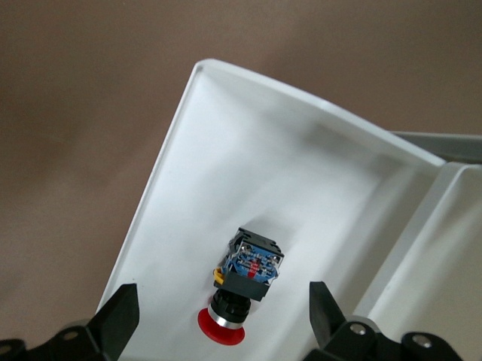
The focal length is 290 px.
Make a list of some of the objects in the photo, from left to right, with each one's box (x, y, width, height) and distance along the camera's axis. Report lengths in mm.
1. white plastic tray: [101, 60, 344, 301]; 227 mm
2. white plastic tray: [355, 163, 127, 197]; 163 mm

